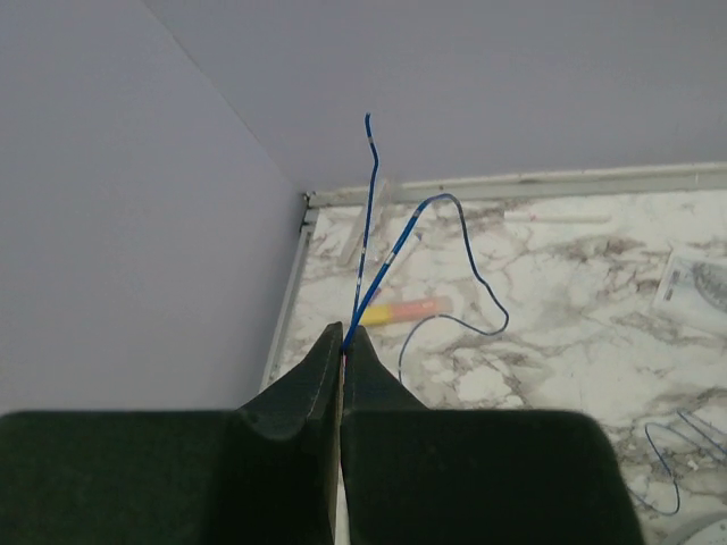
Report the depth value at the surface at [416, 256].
0.604m

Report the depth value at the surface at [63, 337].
0.386m

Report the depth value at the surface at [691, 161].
0.531m

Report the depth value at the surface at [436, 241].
0.603m

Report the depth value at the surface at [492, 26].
0.422m

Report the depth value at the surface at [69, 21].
0.390m

